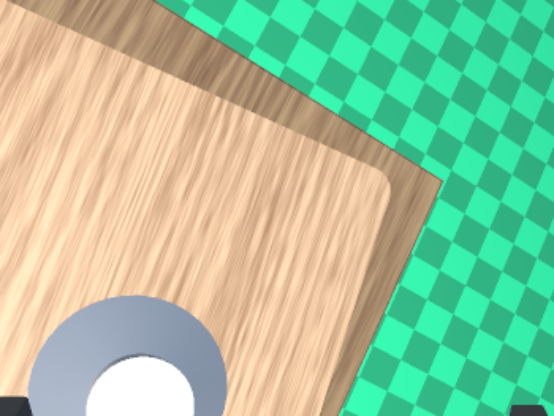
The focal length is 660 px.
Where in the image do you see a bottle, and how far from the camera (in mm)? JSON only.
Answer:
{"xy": [127, 393], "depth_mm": 189}

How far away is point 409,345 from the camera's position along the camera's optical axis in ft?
3.583

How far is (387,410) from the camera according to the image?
3.497 feet

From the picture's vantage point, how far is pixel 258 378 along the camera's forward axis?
342mm

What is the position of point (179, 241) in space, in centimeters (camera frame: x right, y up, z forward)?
(-4.9, -1.7, 34.2)

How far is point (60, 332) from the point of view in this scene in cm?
22.5

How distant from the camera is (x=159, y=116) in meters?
0.348

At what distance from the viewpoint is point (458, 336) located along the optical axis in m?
1.119

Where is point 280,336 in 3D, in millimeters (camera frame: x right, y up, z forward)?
(2, -68, 349)

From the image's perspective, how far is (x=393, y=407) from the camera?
107.0 centimetres

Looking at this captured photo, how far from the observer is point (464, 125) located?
1.178 meters
